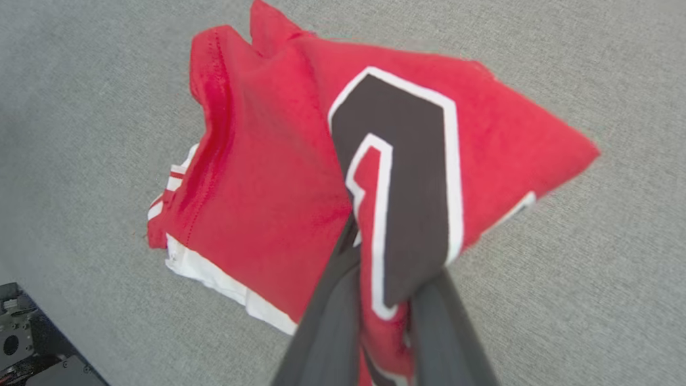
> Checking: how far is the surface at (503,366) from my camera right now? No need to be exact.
Estimated at 18 cm.
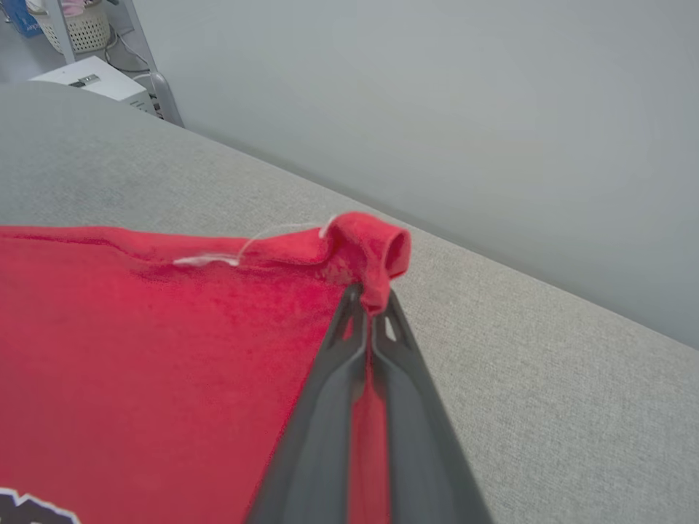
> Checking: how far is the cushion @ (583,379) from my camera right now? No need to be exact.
Estimated at 28 cm.
